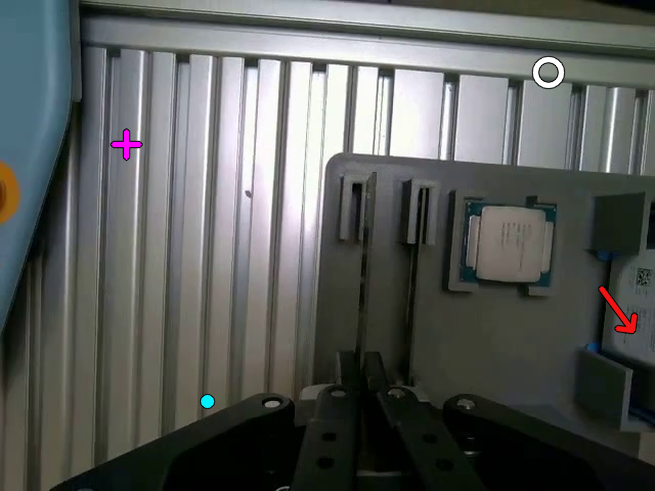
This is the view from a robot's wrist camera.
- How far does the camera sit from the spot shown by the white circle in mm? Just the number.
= 243
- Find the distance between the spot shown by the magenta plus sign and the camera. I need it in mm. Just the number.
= 236
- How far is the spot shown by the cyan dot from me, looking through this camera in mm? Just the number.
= 247
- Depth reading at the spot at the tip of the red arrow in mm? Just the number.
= 217
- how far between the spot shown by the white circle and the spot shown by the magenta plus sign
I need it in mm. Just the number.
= 257
